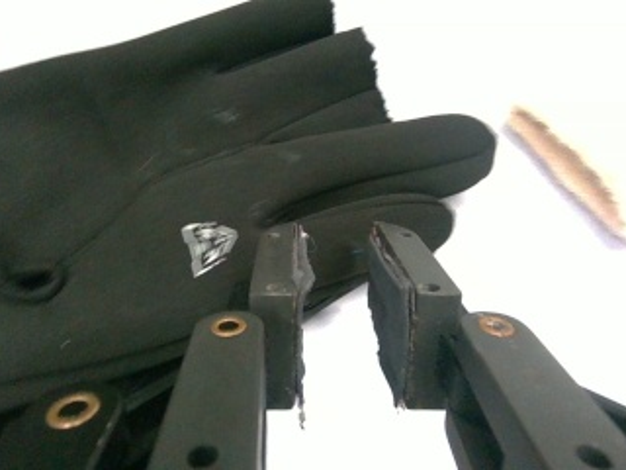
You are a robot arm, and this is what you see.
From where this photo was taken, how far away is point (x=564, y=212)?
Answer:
164 mm
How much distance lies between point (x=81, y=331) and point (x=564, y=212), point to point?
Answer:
180 mm
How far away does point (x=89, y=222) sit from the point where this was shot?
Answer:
169 mm
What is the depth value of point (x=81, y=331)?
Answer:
139 mm
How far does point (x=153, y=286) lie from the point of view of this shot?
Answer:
150 mm
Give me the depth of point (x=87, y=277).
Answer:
157 mm
